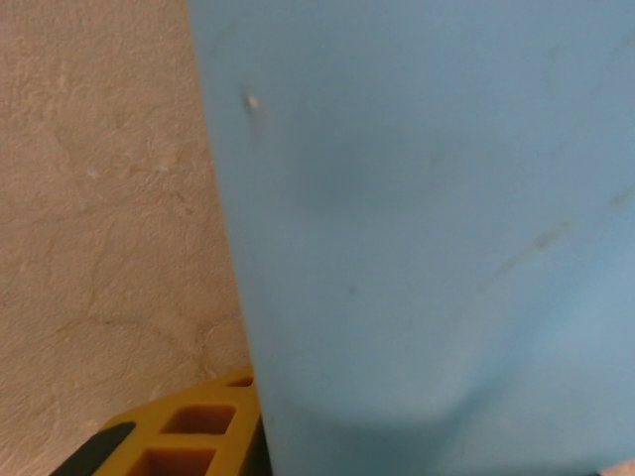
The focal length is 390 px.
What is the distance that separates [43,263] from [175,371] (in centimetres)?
4.2

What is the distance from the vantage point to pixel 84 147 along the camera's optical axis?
91 mm

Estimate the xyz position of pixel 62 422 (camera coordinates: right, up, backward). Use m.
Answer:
(-0.063, -0.047, -0.095)

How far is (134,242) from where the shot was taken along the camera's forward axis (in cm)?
9.6

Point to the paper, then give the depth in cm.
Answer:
(427, 217), 5.0 cm

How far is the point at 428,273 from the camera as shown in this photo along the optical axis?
0.165ft

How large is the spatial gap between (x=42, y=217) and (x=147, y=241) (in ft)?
0.079

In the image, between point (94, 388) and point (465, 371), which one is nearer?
point (465, 371)

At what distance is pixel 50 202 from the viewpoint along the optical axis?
91 millimetres

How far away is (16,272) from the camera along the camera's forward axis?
0.090 m

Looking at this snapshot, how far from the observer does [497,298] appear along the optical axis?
1.97 inches

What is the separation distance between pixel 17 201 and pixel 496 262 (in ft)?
0.333

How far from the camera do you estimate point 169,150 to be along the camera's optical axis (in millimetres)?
96

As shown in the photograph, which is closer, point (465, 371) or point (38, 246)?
point (465, 371)

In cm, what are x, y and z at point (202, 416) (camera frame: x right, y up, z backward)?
(-2.1, -3.4, -7.2)

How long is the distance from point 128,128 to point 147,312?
4.6cm

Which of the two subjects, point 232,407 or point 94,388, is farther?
point 94,388

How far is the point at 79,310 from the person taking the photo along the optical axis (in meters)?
0.094
